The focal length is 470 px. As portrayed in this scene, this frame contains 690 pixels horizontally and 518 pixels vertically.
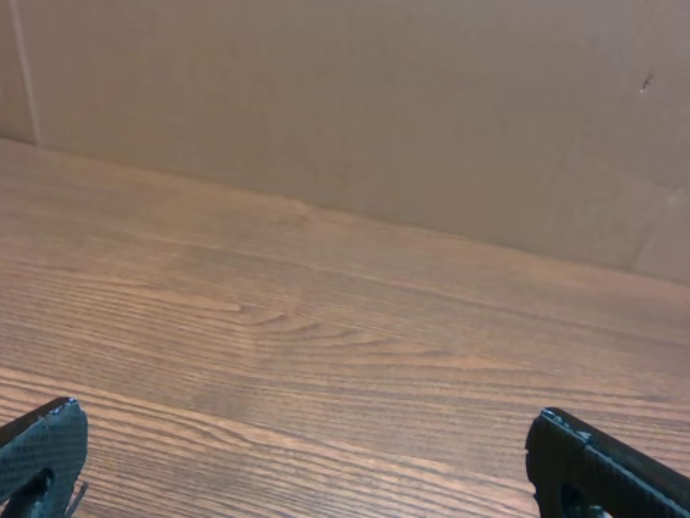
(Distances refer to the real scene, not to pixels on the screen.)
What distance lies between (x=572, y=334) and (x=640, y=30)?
0.317 m

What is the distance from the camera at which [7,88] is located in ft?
1.841

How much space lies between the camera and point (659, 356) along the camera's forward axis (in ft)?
1.556

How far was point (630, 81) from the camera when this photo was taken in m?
0.521

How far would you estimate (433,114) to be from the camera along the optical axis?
1.793ft

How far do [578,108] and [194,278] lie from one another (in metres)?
0.453

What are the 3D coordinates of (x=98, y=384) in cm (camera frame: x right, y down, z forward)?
(-16.2, 8.2, 29.3)

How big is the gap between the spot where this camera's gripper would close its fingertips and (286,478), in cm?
19.9

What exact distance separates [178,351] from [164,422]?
0.065 m

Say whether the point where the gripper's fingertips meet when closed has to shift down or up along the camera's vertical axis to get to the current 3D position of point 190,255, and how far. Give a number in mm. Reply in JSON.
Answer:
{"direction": "up", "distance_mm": 38}

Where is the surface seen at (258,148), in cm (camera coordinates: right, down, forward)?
(-11.0, -13.8, 57.9)

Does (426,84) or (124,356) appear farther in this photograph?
(426,84)

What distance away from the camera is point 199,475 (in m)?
0.257

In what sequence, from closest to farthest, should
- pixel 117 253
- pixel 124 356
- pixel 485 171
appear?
1. pixel 124 356
2. pixel 117 253
3. pixel 485 171

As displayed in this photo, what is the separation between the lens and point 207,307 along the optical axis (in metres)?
0.387

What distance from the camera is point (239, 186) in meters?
0.608

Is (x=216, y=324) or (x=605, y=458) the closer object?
(x=605, y=458)

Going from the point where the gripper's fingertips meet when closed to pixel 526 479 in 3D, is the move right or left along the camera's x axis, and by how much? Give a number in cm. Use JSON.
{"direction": "right", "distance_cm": 12.5}

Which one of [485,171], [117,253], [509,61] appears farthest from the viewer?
[485,171]

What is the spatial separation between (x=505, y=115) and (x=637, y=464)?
0.528 metres

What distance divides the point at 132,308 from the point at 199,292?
57 mm

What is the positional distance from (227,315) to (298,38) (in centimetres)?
32.0

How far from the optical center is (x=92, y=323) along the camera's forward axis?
13.37 inches

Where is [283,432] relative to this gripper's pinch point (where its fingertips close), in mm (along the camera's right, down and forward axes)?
(-32, 77, 202)

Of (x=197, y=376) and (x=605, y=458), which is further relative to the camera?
(x=197, y=376)

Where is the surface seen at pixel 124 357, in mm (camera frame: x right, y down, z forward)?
(-156, 69, 318)

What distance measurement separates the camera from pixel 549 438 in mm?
92
